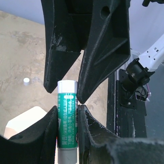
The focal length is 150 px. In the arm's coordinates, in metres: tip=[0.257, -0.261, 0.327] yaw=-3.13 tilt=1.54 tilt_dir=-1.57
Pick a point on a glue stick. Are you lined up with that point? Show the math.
Glue stick: pixel (67, 102)
Spot straight below the gripper: (70, 107)
Offset right in the picture ≈ -0.006 m
Offset up in the picture ≈ -0.007 m, after correcting for the viewing angle (in raw pixels, the point is above the landing spot)
Picture right, in the arm's axes = (cos(yaw), sin(yaw)) = (cos(-3.13), sin(-3.13)) = (-1.000, -0.012)
Picture up, in the arm's axes = (-sin(yaw), cos(yaw)) = (0.012, -1.000)
Move = offset right × picture right + offset up × picture up = -0.006 × (-1.000, -0.012) + (-0.007) × (0.012, -1.000) = (0.006, 0.007) m
Target = tip + move = (0.257, -0.261) + (0.006, 0.007) = (0.263, -0.254) m
Distance to move = √(0.006² + 0.007²) = 0.009 m
Lined up (within 0.02 m)? 0.009 < 0.02, so yes
